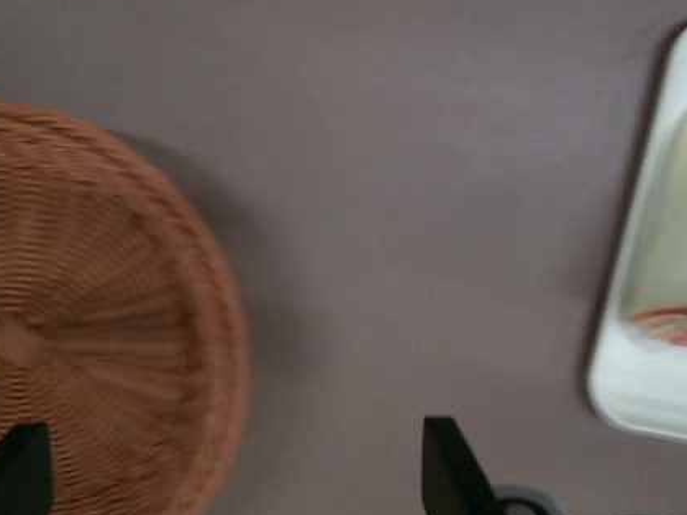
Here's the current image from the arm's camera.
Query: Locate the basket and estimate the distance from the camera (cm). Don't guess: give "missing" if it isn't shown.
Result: 7,323, 40.0 centimeters
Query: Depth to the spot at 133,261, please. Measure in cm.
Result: ~39.1 centimeters
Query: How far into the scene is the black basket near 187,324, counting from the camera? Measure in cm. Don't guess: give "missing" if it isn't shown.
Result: missing
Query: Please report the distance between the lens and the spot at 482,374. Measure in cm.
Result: ~42.1 centimeters
